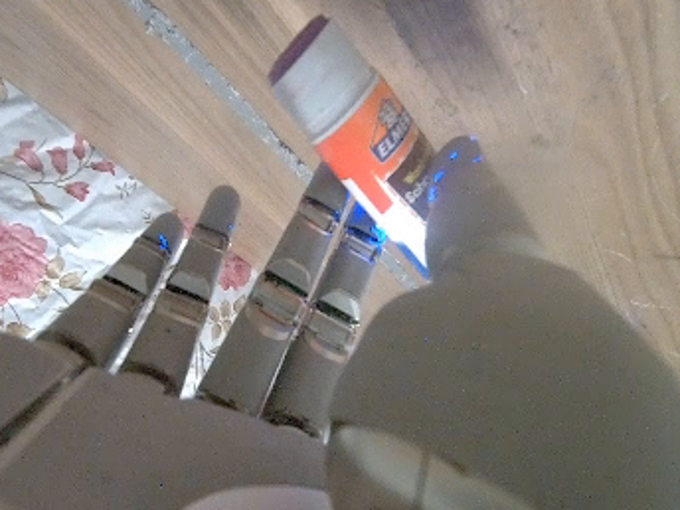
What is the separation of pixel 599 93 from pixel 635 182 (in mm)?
51

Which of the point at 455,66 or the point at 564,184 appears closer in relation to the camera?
the point at 455,66

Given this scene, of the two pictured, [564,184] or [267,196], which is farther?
[267,196]

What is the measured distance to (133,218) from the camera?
0.475 metres

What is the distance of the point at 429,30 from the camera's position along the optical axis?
0.180 meters

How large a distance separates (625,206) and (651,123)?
0.052m

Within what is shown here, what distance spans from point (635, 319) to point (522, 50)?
0.215m

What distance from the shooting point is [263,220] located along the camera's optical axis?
0.424m

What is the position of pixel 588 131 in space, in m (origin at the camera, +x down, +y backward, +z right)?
(-0.043, -0.197, 0.094)

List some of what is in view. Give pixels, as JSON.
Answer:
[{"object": "glue stick", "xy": [348, 123]}]

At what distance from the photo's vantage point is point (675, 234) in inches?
9.09

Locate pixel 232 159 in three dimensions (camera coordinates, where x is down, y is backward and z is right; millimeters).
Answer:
(-67, -335, -85)

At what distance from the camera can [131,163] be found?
43.0 cm

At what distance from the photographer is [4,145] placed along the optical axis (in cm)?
38.1

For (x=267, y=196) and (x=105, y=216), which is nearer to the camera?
(x=267, y=196)

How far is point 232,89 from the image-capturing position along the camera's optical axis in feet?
0.844

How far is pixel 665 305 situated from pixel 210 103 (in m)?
0.291

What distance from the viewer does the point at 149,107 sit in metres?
0.315
